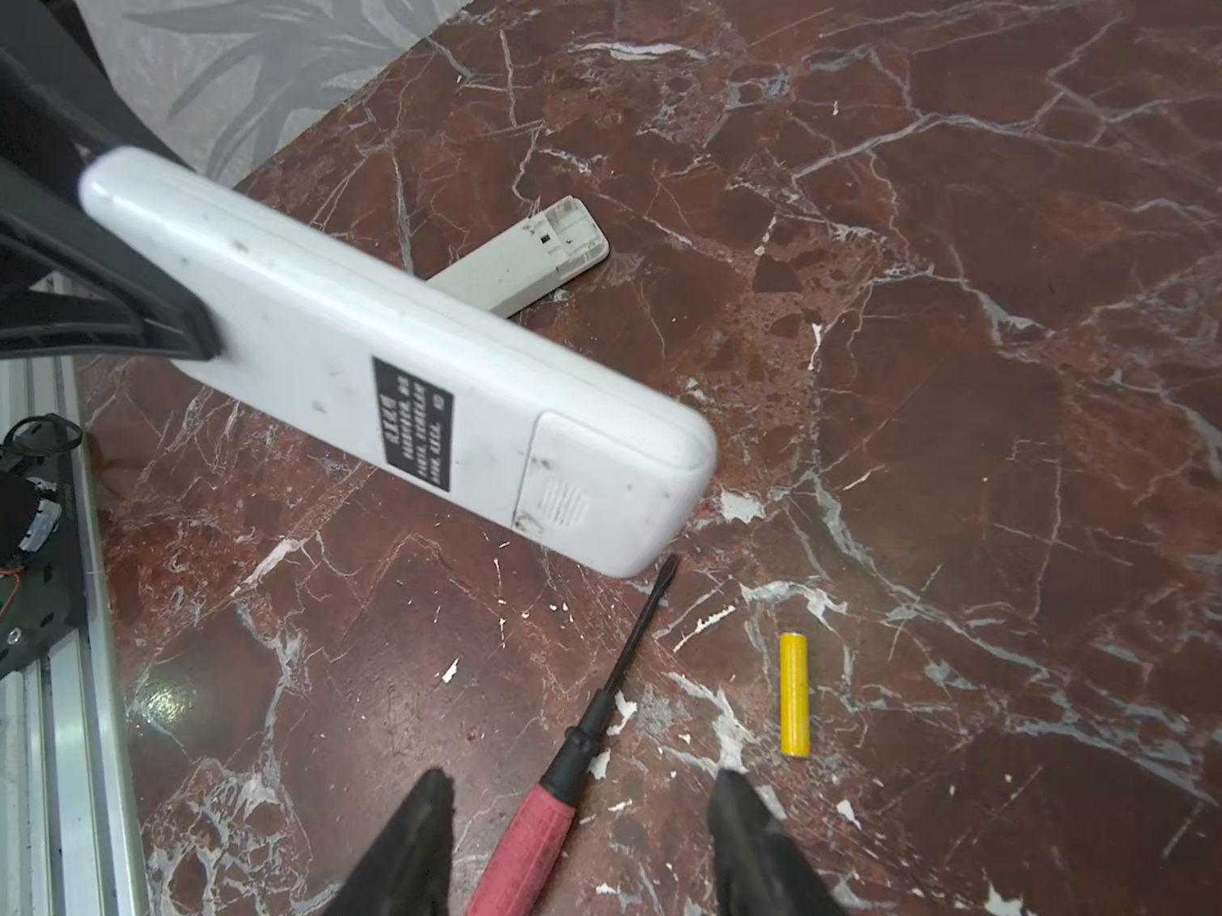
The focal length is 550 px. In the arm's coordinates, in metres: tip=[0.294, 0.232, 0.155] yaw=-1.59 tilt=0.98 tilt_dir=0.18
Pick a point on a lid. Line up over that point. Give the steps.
Lid: at (599, 474)
Where the gripper would land: (674, 791)
Gap right in the picture ~ 0.009 m, ignoring height (the point only appears left of the landing spot because of the viewpoint)
Gap up in the picture ~ 0.051 m
Picture right, in the arm's axes = (cos(yaw), sin(yaw)) = (cos(-1.59), sin(-1.59)) = (-0.019, -1.000)
Picture up, in the arm's axes = (-sin(yaw), cos(yaw)) = (1.000, -0.019)
Move = gap right * picture right + gap up * picture up = 0.009 * (-0.019, -1.000) + 0.051 * (1.000, -0.019) = (0.051, -0.010) m
New position = tip + move = (0.294, 0.232) + (0.051, -0.010) = (0.345, 0.222) m
Length of the move = sqrt(0.051**2 + (-0.010)**2) = 0.052 m
Lined up to begin with (within 0.02 m)? 0.052 >= 0.02, so no
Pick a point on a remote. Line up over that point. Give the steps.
Remote: at (407, 373)
Where the gripper would land: (674, 791)
Gap right in the picture ~ -0.023 m
Gap up in the picture ~ 0.068 m
Picture right, in the arm's axes = (cos(yaw), sin(yaw)) = (cos(-1.59), sin(-1.59)) = (-0.019, -1.000)
Picture up, in the arm's axes = (-sin(yaw), cos(yaw)) = (1.000, -0.019)
Move = gap right * picture right + gap up * picture up = -0.023 * (-0.019, -1.000) + 0.068 * (1.000, -0.019) = (0.068, 0.022) m
New position = tip + move = (0.294, 0.232) + (0.068, 0.022) = (0.362, 0.254) m
Length of the move = sqrt(0.068**2 + 0.022**2) = 0.071 m
Lined up to begin with (within 0.02 m)? 0.071 >= 0.02, so no
